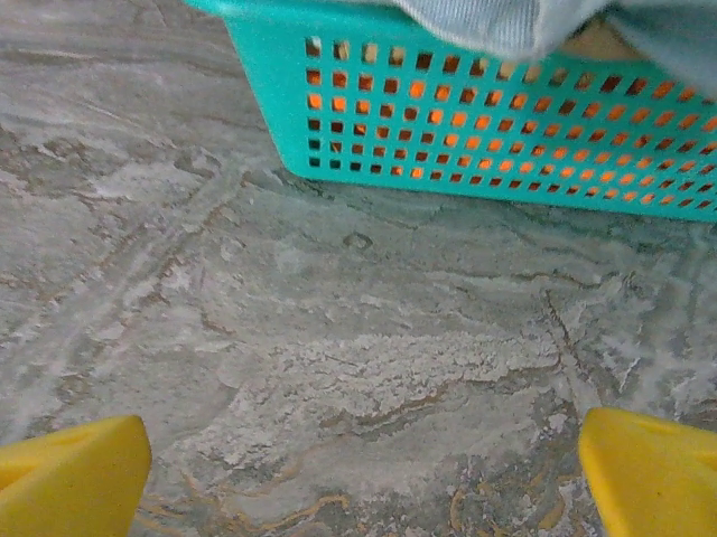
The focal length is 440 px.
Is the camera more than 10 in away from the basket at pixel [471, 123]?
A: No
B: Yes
A
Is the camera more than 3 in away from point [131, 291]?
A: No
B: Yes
B
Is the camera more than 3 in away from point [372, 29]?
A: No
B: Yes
B
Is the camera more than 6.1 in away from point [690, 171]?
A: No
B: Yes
B
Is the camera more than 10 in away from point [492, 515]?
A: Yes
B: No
B
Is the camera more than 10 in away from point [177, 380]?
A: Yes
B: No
B
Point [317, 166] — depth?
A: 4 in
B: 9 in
B
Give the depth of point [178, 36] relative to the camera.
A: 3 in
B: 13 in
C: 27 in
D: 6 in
B
